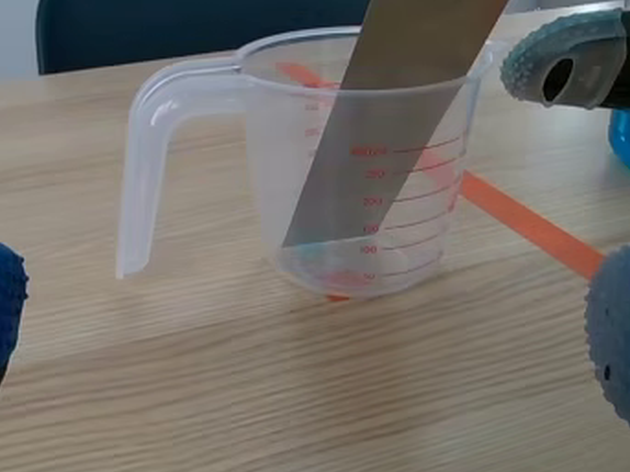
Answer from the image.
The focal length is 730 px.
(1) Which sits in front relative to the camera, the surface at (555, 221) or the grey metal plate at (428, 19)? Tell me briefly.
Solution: The grey metal plate at (428, 19) sits closer.
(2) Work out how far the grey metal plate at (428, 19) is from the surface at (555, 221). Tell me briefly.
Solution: Just about 16.3 cm.
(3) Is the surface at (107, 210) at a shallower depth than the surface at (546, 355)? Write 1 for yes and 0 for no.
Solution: 0
